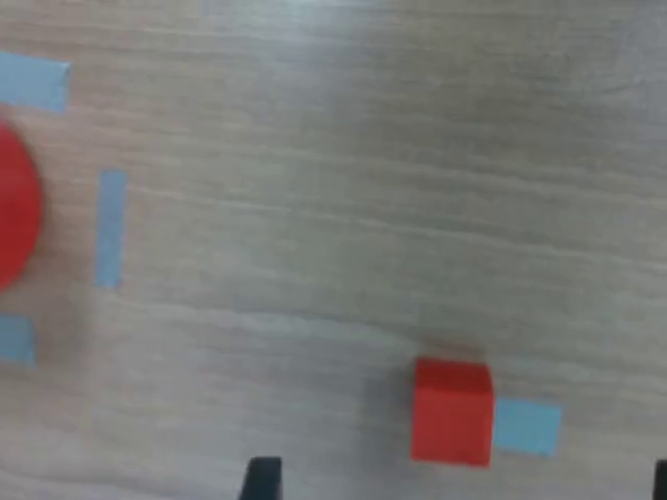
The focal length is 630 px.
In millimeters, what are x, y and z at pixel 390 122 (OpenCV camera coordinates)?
(20, -44, 216)

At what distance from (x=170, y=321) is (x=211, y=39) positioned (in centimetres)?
10.4

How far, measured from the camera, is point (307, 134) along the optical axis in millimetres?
221

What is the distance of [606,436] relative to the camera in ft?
0.740

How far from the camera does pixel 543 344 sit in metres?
0.223

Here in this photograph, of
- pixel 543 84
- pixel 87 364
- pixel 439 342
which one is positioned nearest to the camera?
pixel 543 84

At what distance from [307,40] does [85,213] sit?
10.4 cm

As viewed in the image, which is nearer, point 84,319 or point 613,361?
point 613,361

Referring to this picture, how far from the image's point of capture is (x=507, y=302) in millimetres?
222

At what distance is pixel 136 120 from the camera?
229 mm

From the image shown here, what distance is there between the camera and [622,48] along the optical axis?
0.202 metres

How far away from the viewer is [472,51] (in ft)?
0.685

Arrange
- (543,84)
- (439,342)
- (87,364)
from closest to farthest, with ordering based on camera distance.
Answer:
(543,84) → (439,342) → (87,364)

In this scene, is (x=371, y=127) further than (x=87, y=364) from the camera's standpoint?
No

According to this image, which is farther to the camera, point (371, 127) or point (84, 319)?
point (84, 319)

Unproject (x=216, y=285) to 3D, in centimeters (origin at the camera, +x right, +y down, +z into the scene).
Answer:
(-4.3, 1.3, 23.6)

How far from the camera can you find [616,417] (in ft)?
0.734

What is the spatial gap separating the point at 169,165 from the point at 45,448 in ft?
0.419

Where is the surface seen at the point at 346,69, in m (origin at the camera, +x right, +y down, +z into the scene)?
(0.005, -0.062, 0.215)

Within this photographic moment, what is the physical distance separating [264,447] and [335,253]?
0.081 m

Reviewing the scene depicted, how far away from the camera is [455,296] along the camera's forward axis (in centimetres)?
22.4

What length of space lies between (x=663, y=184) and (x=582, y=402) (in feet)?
0.258
